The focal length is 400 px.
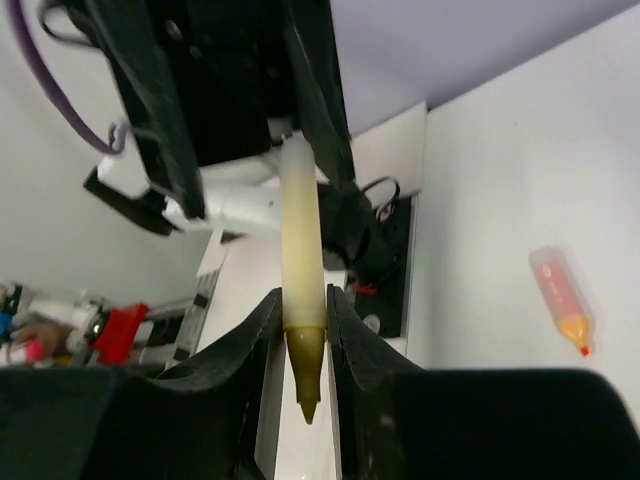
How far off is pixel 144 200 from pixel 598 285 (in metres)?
0.480

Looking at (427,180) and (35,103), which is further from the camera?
(35,103)

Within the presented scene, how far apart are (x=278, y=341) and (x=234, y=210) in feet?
1.221

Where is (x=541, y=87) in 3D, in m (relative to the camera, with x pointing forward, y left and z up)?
(0.470, -0.264, 0.187)

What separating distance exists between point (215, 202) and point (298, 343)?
15.15 inches

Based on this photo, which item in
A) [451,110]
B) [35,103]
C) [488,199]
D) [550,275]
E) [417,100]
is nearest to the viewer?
[550,275]

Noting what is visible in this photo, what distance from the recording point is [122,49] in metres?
0.128

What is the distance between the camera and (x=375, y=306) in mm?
478

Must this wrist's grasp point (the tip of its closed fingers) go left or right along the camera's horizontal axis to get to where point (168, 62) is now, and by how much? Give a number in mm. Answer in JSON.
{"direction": "left", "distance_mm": 47}

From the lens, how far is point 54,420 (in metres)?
0.032

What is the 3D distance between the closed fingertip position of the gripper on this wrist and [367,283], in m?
0.344

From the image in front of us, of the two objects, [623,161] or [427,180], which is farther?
[427,180]

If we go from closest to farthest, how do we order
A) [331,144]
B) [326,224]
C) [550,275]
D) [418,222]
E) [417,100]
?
1. [331,144]
2. [550,275]
3. [326,224]
4. [418,222]
5. [417,100]

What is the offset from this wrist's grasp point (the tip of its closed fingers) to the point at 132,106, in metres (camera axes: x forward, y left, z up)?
(0.006, 0.070, 0.073)

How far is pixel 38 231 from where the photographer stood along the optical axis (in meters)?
1.105

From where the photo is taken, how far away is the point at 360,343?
0.297ft

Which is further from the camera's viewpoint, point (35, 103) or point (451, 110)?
point (35, 103)

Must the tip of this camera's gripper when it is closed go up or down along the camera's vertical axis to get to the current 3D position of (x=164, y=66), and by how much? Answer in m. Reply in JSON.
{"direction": "up", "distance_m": 0.078}

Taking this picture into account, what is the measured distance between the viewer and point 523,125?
46.1 cm

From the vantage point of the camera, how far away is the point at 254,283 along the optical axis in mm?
723

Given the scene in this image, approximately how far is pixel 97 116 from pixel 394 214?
2.173 ft

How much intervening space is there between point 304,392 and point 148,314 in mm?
922

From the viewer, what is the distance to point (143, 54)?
13.0cm

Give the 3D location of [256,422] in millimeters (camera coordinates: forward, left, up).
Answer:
(67, 11, -31)

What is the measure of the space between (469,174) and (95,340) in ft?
2.819

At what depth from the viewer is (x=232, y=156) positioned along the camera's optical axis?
0.187 meters

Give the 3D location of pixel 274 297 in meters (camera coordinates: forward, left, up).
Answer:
(0.130, 0.016, -0.018)
